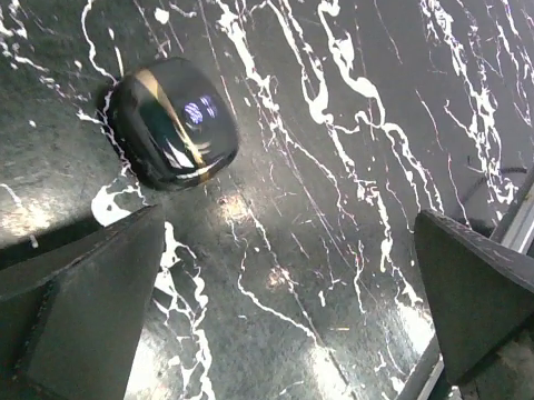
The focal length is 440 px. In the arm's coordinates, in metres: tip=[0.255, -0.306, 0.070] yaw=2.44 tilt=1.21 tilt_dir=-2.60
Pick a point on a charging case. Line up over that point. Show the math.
Charging case: at (171, 123)
Going straight down, the gripper lands at: (198, 228)
Offset right in the image ≈ -0.027 m
Offset up in the image ≈ 0.037 m
Image right, in the arm's axes = (cos(yaw), sin(yaw)) = (cos(2.44), sin(2.44)) = (-0.764, 0.645)
Image up, in the arm's axes = (-sin(yaw), cos(yaw)) = (-0.645, -0.764)
Move = offset right × image right + offset up × image up = -0.027 × (-0.764, 0.645) + 0.037 × (-0.645, -0.764) = (-0.003, -0.046) m
Target = tip + move = (0.255, -0.306) + (-0.003, -0.046) = (0.252, -0.352) m
Distance to move = √((-0.003)² + (-0.046)²) = 0.046 m
Lined up already (within 0.02 m)? 0.046 ≥ 0.02, so no
